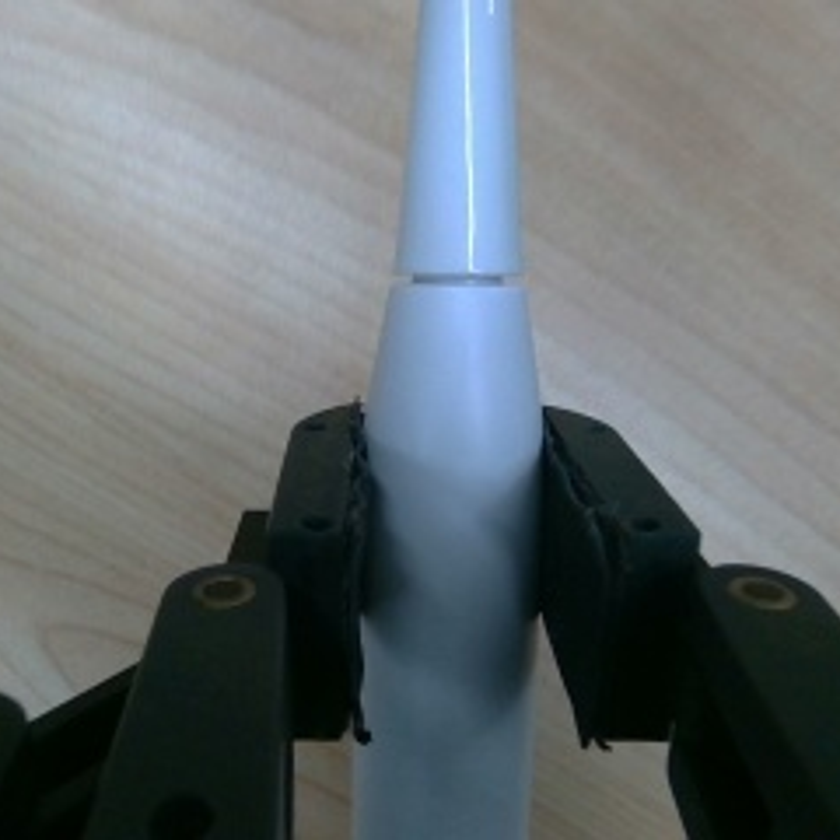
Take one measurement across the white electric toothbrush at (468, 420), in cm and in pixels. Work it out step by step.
True span ~ 2.1 cm
Endpoints: (369, 417), (540, 423)
Span in pixels = sqrt((540 - 369)**2 + (423 - 417)**2) = 171 px
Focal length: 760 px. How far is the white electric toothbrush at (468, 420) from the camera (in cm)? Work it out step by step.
Distance from the camera = focal length * true span / span in pixels = 760 * 2.1 / 171 = 9.3 cm
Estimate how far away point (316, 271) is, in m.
0.16
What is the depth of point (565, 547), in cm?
8.6
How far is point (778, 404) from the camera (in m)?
0.16
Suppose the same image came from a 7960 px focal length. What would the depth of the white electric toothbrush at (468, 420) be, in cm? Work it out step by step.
Distance from the camera = focal length * true span / span in pixels = 7960 * 2.1 / 171 = 97.8 cm
